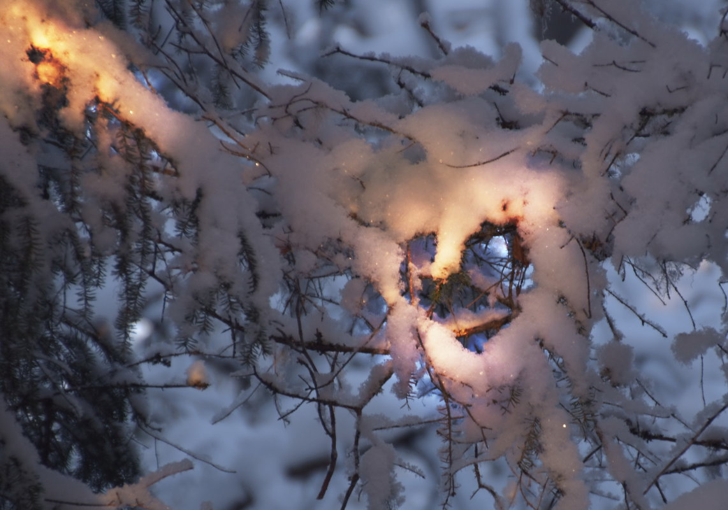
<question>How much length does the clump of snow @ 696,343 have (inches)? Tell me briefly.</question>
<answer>The longest measurement of the clump of snow @ 696,343 is around 3.0in.</answer>
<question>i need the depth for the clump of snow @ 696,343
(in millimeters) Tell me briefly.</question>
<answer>Looking through the camera, the clump of snow @ 696,343 is about 998mm away.</answer>
